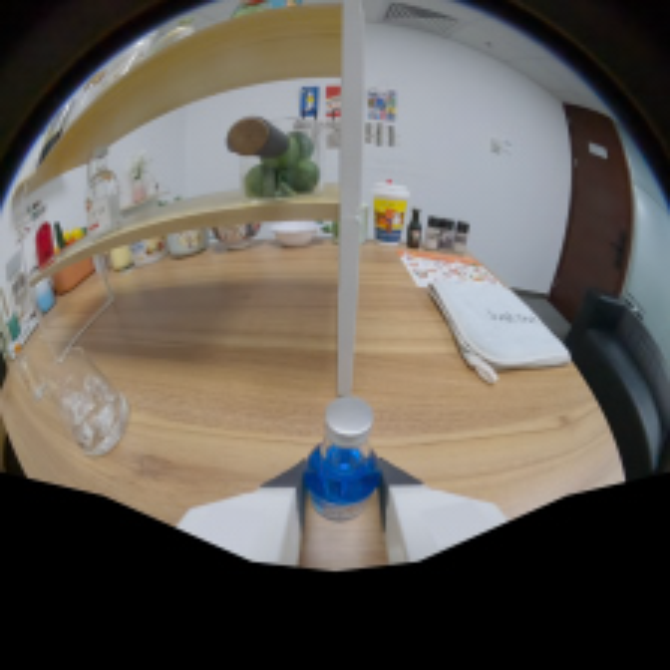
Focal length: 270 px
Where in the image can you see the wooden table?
(270, 351)
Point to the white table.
I don't see any white table in this image.
